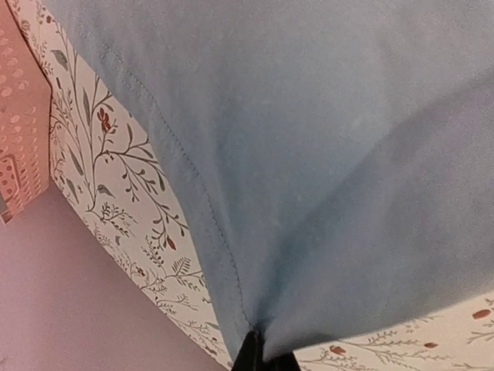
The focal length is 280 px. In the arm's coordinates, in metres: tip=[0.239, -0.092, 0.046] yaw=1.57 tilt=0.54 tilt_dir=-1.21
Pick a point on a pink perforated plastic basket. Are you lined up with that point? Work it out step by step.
Pink perforated plastic basket: pixel (25, 141)
Going straight down, the gripper lands at: (311, 265)
Error right in the image ≈ -0.250 m
Error up in the image ≈ 0.028 m
Image right, in the arm's axes = (cos(yaw), sin(yaw)) = (cos(1.57), sin(1.57)) = (0.001, 1.000)
Image up, in the arm's axes = (-sin(yaw), cos(yaw)) = (-1.000, 0.001)
Move = error right × image right + error up × image up = -0.250 × (0.001, 1.000) + 0.028 × (-1.000, 0.001) = (-0.028, -0.250) m
Goal = tip + move = (0.239, -0.092) + (-0.028, -0.250) = (0.211, -0.342) m
Distance to move = √((-0.028)² + (-0.250)²) = 0.252 m
Lined up (within 0.02 m)? 0.252 ≥ 0.02, so no
